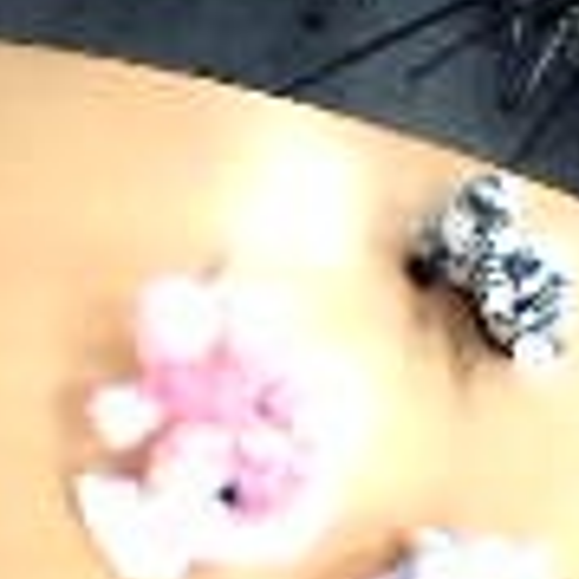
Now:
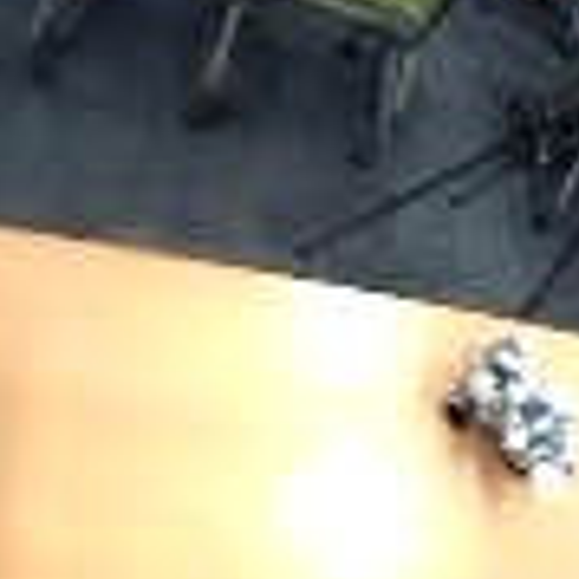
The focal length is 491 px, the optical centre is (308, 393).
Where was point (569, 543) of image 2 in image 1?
[552, 437]
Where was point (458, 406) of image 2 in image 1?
[425, 259]
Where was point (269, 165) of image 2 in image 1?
[208, 19]
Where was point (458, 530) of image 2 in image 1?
[420, 415]
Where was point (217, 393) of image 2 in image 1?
[89, 219]
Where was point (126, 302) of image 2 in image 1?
out of view
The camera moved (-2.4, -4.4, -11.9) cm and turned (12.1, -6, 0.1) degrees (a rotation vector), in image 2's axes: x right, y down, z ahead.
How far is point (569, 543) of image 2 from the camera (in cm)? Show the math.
Match in image 1: (552, 437)
Lens distortion: too large to triangulate
Estimated depth: about 52.6 cm
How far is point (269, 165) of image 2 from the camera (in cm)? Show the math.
Match in image 1: (208, 19)
Lens distortion: too large to triangulate
Estimated depth: about 136.8 cm
